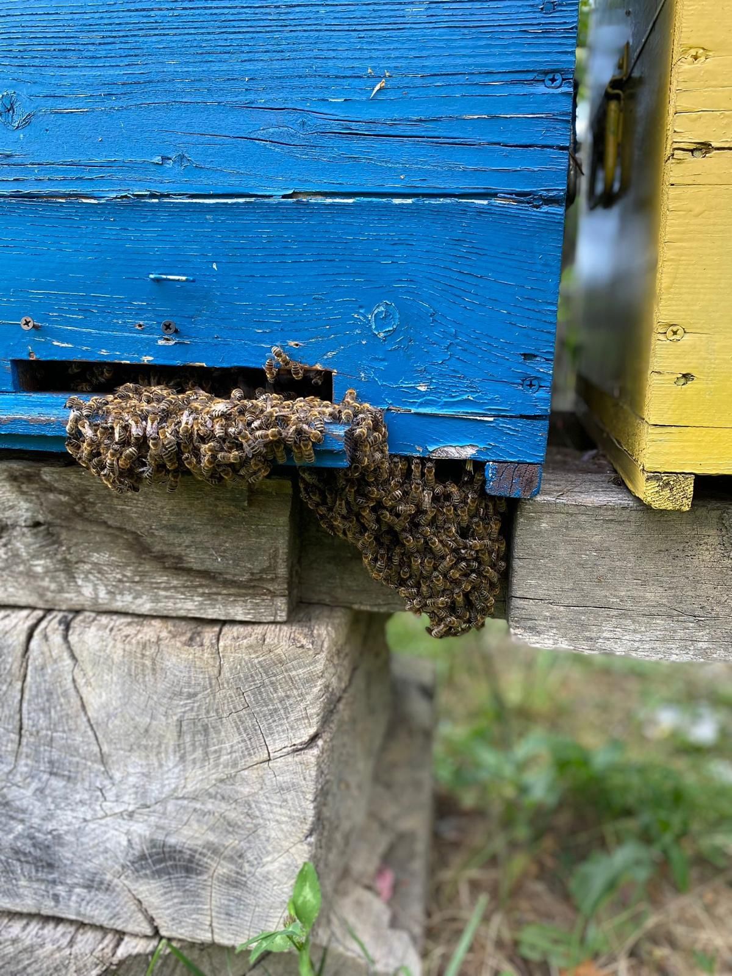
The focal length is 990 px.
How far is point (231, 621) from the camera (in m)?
0.542
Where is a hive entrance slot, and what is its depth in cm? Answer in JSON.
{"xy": [161, 377], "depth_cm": 52.0}
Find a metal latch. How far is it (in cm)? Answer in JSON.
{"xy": [611, 141], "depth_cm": 57.0}
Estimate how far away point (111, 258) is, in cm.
49.5
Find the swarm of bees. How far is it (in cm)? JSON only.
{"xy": [348, 502], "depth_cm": 48.6}
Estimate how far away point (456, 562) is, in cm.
50.0
